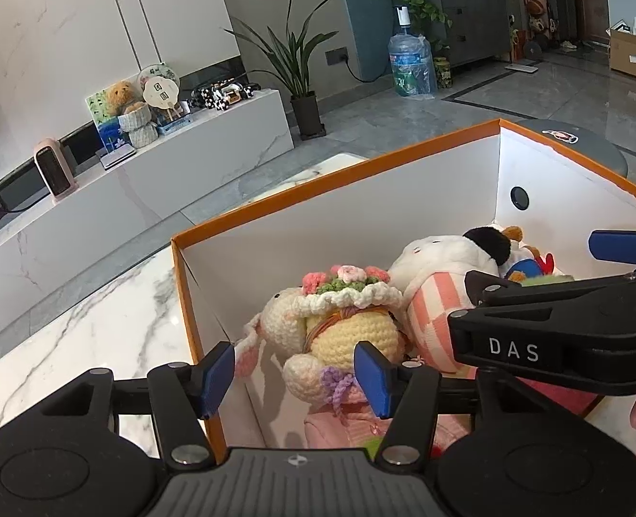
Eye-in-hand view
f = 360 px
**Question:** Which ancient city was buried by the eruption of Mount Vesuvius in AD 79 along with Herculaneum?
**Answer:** Pompeii was buried by the eruption along with Herculaneum.

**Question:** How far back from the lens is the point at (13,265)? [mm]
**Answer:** 1013 mm

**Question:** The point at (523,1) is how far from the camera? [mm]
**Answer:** 2968 mm

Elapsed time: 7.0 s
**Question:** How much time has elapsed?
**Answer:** The elapsed time is 7.0 s.

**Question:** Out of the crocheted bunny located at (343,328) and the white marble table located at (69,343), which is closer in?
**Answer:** the crocheted bunny

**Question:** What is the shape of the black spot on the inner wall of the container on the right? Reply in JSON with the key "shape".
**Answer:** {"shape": "oval"}

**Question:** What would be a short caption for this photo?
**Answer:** Gripper reaching for soft toys

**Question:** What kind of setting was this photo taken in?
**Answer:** It was taken indoors, in a room with a grey tiled floor.

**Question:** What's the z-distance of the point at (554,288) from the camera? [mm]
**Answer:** 113 mm

